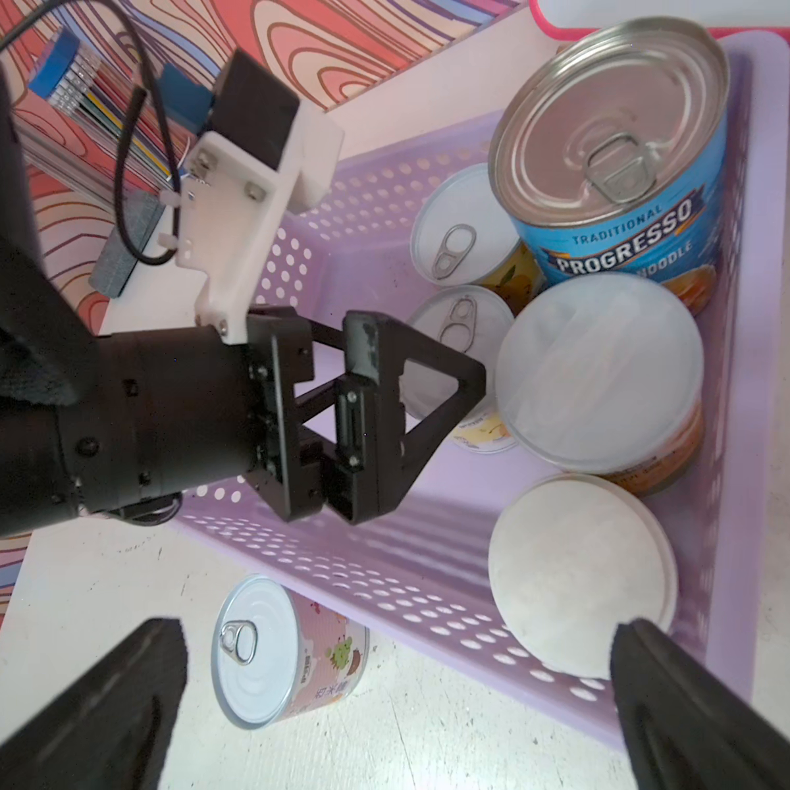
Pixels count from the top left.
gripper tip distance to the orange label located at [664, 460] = 5.1 inches
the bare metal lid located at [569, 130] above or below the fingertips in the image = above
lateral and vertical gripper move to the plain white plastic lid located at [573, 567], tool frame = 2.5 inches right; 1.6 inches down
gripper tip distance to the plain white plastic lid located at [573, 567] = 3.8 inches
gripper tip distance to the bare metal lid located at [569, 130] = 7.4 inches
